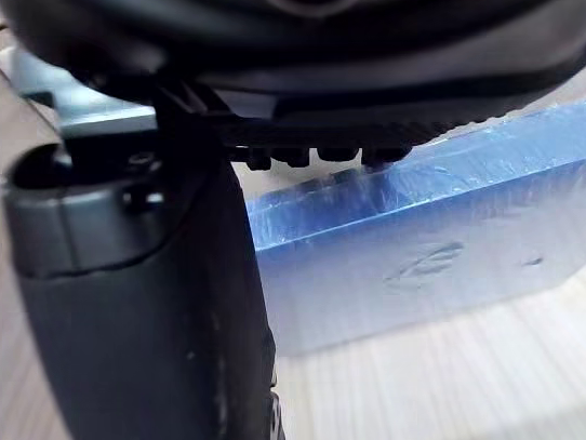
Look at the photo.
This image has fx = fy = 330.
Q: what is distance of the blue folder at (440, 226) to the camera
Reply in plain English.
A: 136 millimetres.
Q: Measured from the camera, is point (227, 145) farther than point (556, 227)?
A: no
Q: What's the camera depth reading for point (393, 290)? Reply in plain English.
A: 164 millimetres, roughly.
